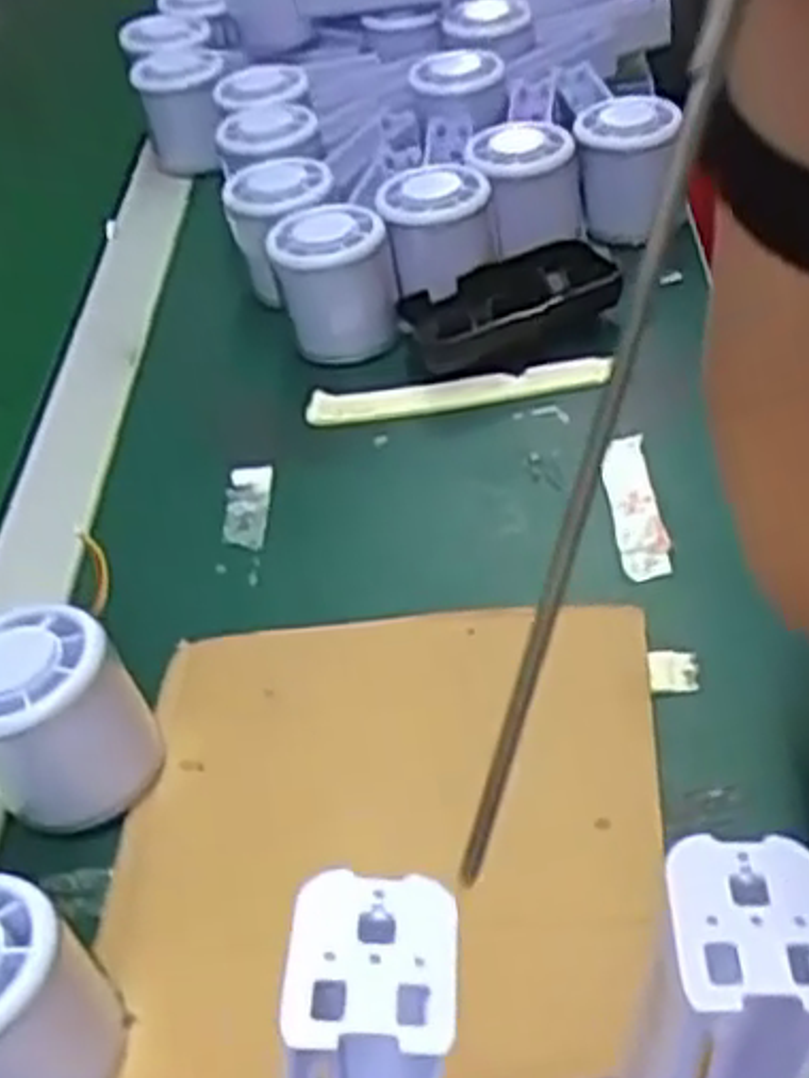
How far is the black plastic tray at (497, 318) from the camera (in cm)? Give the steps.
Edges: (411, 353), (622, 269)
Actual span ≈ 11.0 cm
Span in the image = sqrt((622 - 411)^2 + (353 - 269)^2) = 227 px
Focal length ≈ 1270 px
Distance from the camera = focal length * actual span / span in the image = 1270 * 11.0 / 227 = 61.5 cm
